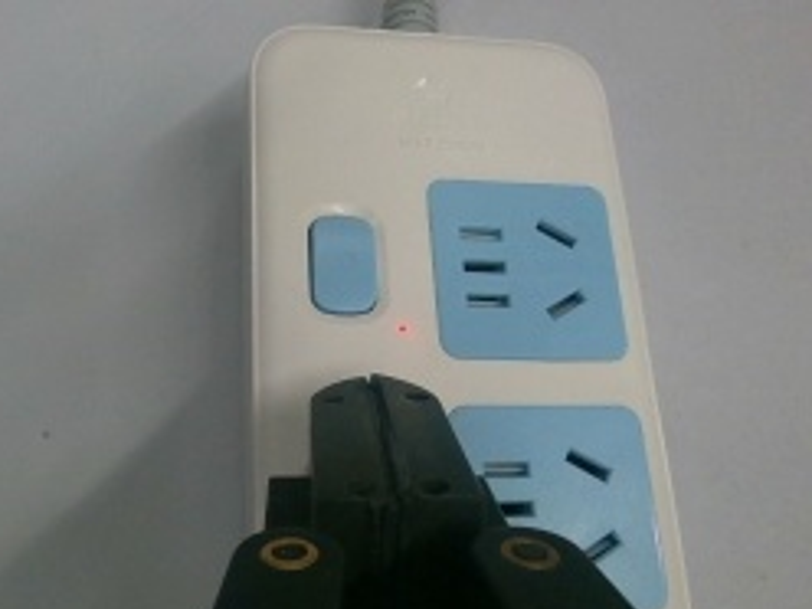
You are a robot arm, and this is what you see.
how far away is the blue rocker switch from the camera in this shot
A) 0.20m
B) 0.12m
B

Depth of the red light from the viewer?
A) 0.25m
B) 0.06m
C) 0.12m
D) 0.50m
C

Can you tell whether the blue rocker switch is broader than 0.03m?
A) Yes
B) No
B

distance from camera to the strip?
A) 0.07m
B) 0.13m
B

